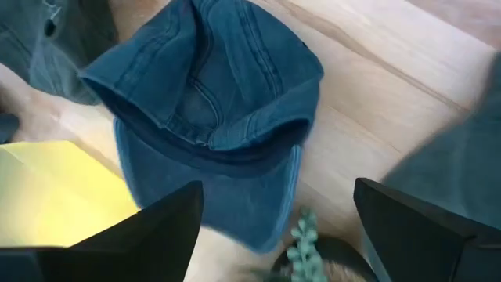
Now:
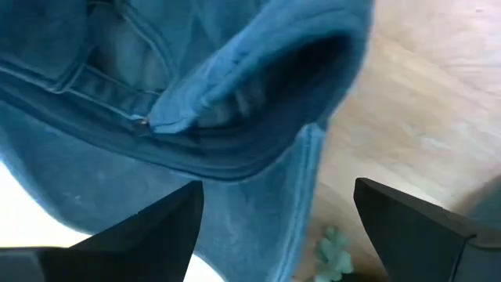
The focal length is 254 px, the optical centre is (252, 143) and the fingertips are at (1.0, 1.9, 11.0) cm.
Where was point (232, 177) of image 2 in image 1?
[249, 177]
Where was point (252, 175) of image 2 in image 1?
[262, 175]
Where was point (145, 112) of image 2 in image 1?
[206, 139]
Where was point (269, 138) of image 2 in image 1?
[273, 154]
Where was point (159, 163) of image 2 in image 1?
[204, 170]
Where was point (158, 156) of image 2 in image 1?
[204, 165]
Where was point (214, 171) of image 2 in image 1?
[239, 174]
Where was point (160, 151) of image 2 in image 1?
[205, 162]
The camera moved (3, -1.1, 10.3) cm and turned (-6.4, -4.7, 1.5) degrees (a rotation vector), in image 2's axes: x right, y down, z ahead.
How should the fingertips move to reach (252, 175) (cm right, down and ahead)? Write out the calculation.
Same point in image 1: (262, 175)
Lens distortion: small
Corrected for the turn = (262, 175) rotated by (6.4, 4.7, -1.5) degrees = (283, 146)
Parallax in x = 283 - 252 = 31 px
Pixels from centre = 283 - 252 = 31 px
Depth = (focal length * move right - pixels from centre * move ahead) / parallax = (254 * 3 - 31 * 10.3) / 31 = (762 - 319.3) / 31 = 442.7 / 31 = 14.3 cm
Right of the camera = (x - centre x) * depth / focal length = (252 - 252) * 14.3 / 254 = 0.0 cm
Down from the camera = (y - centre y) * depth / focal length = (175 - 143) * 14.3 / 254 = 1.8 cm
Offset = (right, down, depth) - fingertips = (0.0, 1.8, 14.3) - (1.0, 1.9, 11.0) = (-1.0, -0.1, 3.3) cm
Between the fingers? no
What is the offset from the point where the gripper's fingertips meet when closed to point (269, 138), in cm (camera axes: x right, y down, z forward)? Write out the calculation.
Same point in image 1: (273, 154)
Lens distortion: small
Corrected for the turn = (273, 154) rotated by (6.4, 4.7, -1.5) degrees = (294, 125)
Parallax in x = 294 - 269 = 25 px
Pixels from centre = 294 - 252 = 42 px
Depth = (focal length * move right - pixels from centre * move ahead) / parallax = (254 * 3 - 42 * 10.3) / 25 = (762 - 432.6) / 25 = 329.4 / 25 = 13.2 cm
Right of the camera = (x - centre x) * depth / focal length = (269 - 252) * 13.2 / 254 = 0.9 cm
Down from the camera = (y - centre y) * depth / focal length = (138 - 143) * 13.2 / 254 = -0.3 cm
Offset = (right, down, depth) - fingertips = (0.9, -0.3, 13.2) - (1.0, 1.9, 11.0) = (-0.1, -2.2, 2.2) cm
Between the fingers? no
